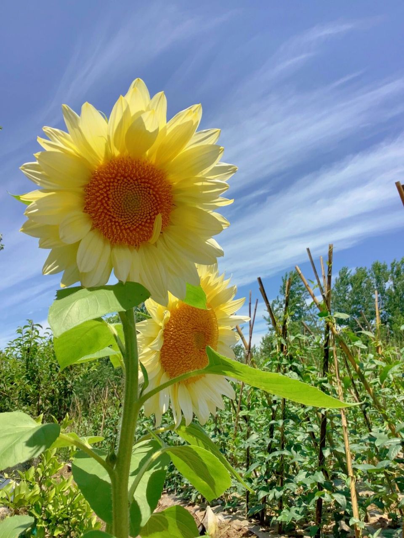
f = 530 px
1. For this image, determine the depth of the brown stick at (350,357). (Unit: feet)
10.0
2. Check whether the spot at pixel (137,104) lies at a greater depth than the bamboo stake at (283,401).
Nope
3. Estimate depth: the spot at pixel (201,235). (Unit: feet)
5.8
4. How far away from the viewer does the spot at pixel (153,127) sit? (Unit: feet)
5.6
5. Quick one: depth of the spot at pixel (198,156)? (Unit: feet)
5.6
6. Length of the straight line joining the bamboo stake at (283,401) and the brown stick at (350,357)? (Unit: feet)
3.7
